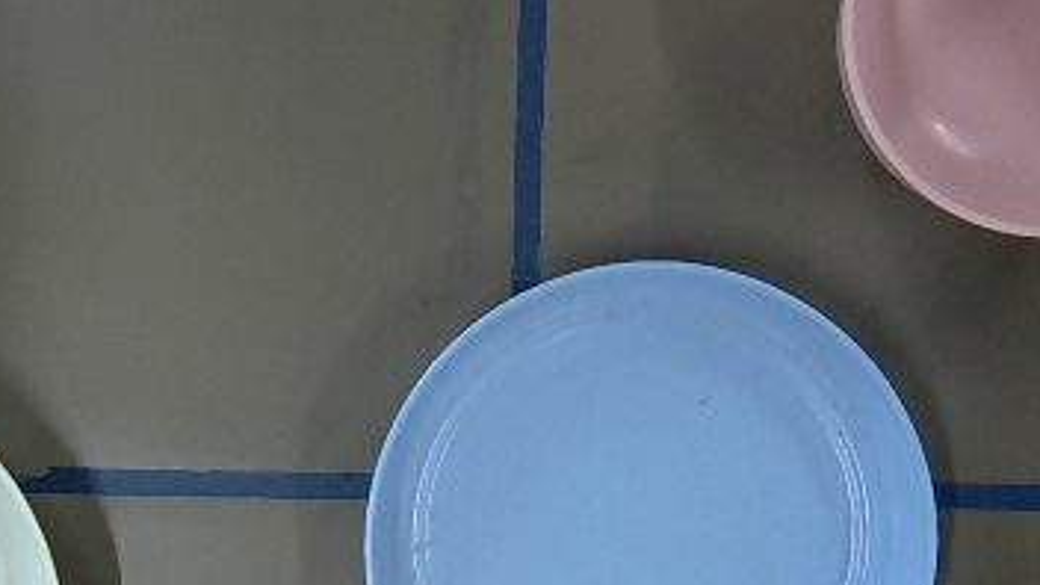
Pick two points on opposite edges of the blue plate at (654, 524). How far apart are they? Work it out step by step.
True size ≈ 20.1 cm
Opposite edges: (367, 543), (935, 543)
Size in pixels = 935 − 367 = 568 px
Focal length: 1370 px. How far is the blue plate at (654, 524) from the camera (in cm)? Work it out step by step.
Distance = focal length × true size / size in pixels = 1370 × 20.1 / 568 = 48.5 cm
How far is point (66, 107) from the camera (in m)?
0.50
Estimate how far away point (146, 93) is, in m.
0.50
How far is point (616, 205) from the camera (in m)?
0.50
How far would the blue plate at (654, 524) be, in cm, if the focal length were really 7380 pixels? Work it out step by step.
Distance = focal length × true size / size in pixels = 7380 × 20.1 / 568 = 261.2 cm
